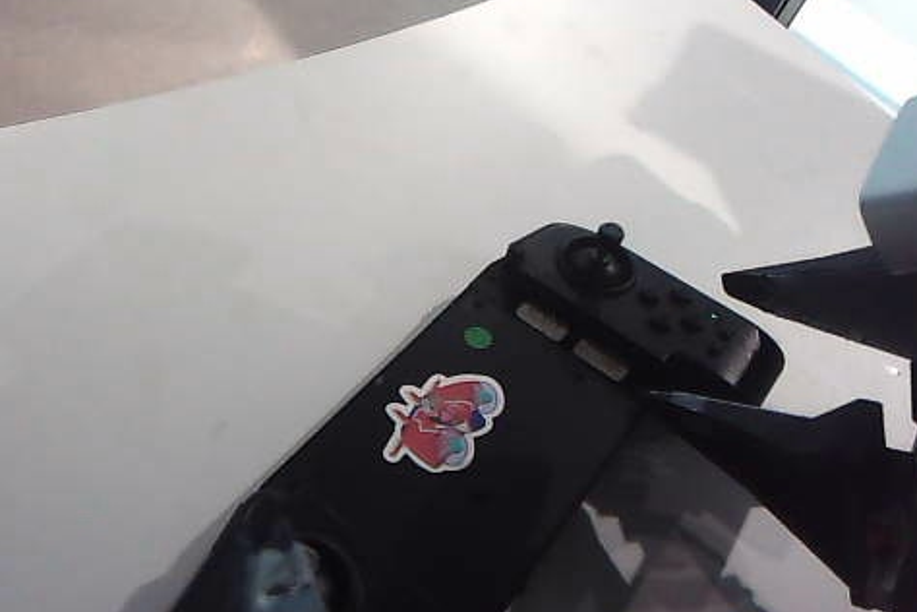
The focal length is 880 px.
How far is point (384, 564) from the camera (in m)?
0.264
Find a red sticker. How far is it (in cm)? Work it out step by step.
Pixel: (443, 413)
Edge pixels: (395, 423), (492, 423)
Span in pixels = 492 - 395 = 97 px
True span ≈ 3.4 cm
Distance from the camera = focal length · true span / span in pixels = 880 · 3.4 / 97 = 30.8 cm
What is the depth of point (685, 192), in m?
0.437
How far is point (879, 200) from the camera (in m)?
0.248
